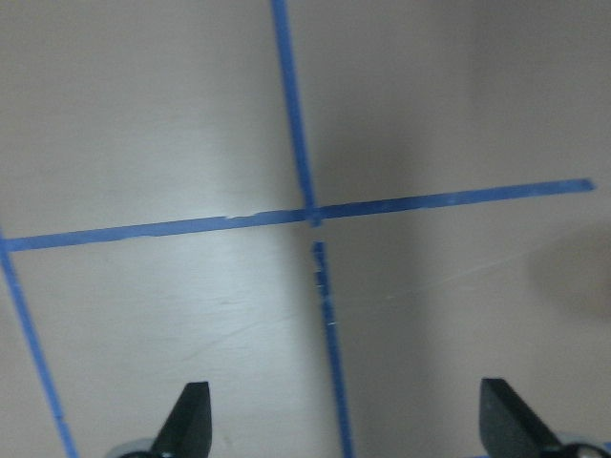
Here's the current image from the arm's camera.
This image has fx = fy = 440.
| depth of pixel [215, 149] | 0.311 metres |
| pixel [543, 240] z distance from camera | 0.334 metres |
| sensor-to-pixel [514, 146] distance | 0.316 metres |
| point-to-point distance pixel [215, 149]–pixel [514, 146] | 0.212 metres |
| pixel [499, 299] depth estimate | 0.345 metres |
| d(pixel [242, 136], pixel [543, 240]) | 0.236 metres |
